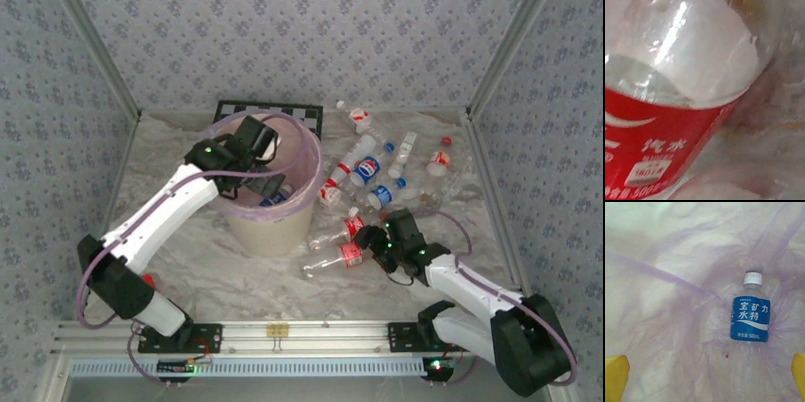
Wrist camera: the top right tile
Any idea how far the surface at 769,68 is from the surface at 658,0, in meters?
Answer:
0.050 meters
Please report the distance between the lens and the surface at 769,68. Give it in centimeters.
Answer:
11.8 centimeters
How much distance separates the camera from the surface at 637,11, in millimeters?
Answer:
81 millimeters
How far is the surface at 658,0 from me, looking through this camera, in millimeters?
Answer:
81 millimeters
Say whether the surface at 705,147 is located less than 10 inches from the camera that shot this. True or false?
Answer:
true
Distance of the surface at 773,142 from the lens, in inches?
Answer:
4.9 inches
